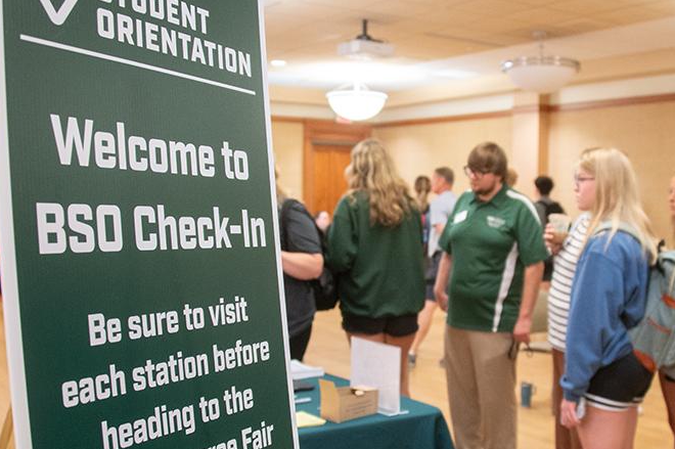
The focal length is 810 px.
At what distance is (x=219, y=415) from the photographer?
1.17 meters

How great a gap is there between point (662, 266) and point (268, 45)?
6778mm

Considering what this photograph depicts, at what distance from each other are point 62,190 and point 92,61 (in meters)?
0.17

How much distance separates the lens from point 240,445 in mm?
1205

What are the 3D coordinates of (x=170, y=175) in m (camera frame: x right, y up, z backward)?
(-0.23, 0.07, -1.11)

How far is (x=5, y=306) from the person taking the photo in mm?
882

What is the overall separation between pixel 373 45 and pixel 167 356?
6.37 metres

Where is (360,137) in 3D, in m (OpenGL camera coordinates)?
(0.41, 1.53, -14.21)

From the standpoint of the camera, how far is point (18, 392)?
0.90 meters

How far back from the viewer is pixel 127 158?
41.0 inches

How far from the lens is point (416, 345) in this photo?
6796 mm

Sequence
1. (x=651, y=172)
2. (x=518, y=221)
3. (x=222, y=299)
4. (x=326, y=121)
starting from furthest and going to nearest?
(x=326, y=121), (x=651, y=172), (x=518, y=221), (x=222, y=299)

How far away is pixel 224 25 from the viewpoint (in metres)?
1.26

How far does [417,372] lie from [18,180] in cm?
562

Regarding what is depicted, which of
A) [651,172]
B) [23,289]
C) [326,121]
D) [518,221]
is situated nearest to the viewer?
[23,289]

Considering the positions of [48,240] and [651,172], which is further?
[651,172]

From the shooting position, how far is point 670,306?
8.60ft

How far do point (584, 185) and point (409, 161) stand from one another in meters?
10.5

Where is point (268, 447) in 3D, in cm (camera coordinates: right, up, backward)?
(-11, -35, -125)

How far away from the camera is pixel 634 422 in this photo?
280 centimetres

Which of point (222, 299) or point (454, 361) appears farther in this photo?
point (454, 361)

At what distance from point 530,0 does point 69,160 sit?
6.12 metres

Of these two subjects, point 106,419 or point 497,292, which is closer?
point 106,419
